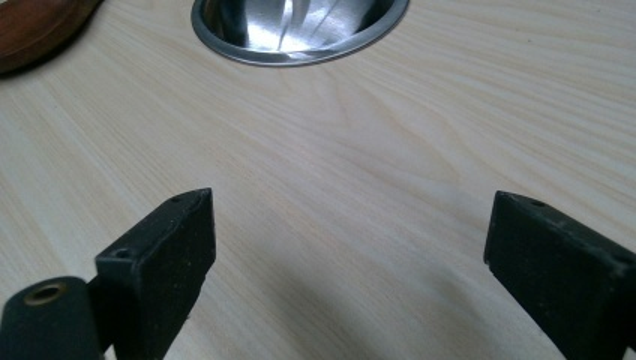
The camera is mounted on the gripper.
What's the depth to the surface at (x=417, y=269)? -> 0.118m
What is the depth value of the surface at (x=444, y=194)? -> 0.133m
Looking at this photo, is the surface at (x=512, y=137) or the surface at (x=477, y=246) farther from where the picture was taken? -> the surface at (x=512, y=137)
